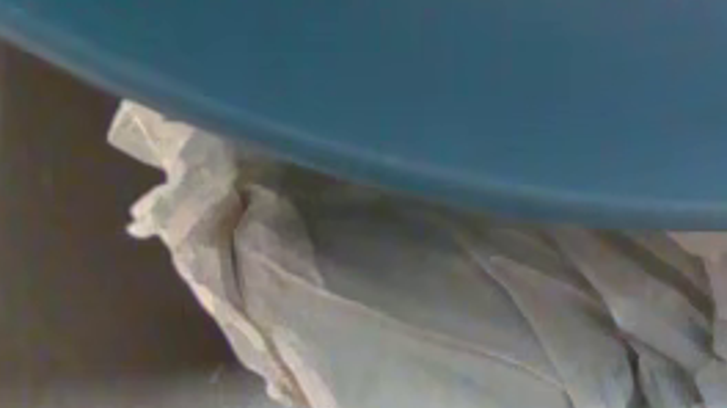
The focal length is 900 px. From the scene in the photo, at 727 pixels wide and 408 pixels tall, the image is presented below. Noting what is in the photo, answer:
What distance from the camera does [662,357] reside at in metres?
0.07

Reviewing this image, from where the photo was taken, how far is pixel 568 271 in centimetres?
7.8

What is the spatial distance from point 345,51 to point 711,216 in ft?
0.10

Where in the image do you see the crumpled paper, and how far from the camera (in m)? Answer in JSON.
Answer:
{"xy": [648, 376], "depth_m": 0.074}

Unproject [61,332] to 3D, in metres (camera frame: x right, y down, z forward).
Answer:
(-0.036, 0.015, 0.110)

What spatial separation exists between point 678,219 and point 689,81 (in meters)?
0.02

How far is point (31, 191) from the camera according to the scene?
0.350 ft

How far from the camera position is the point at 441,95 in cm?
6.6

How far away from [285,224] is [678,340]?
3.6 cm

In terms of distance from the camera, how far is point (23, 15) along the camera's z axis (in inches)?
2.14

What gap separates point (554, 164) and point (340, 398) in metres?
0.03

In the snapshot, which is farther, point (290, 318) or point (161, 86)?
point (290, 318)

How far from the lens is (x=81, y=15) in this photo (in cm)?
5.7

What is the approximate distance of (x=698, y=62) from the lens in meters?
0.07

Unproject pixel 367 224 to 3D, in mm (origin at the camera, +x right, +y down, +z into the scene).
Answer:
(1, 2, 80)

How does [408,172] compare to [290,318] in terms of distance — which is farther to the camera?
[290,318]

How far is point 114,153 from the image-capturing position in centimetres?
10.6
